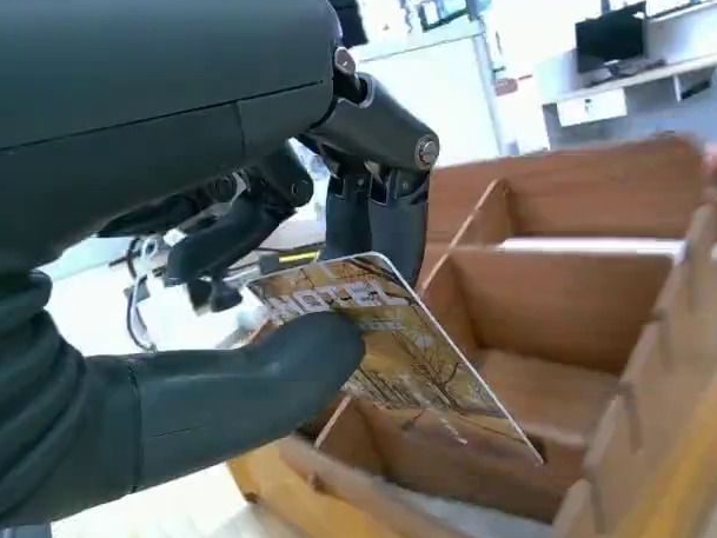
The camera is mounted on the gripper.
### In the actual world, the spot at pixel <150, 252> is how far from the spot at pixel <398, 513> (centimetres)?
42.8 centimetres

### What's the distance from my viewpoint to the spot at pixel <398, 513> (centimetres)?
15.7 centimetres

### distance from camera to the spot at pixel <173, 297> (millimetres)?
485 millimetres

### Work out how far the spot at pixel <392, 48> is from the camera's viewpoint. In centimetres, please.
53.8 centimetres

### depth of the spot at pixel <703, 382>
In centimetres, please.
17.1 centimetres

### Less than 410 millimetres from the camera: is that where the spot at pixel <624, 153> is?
yes

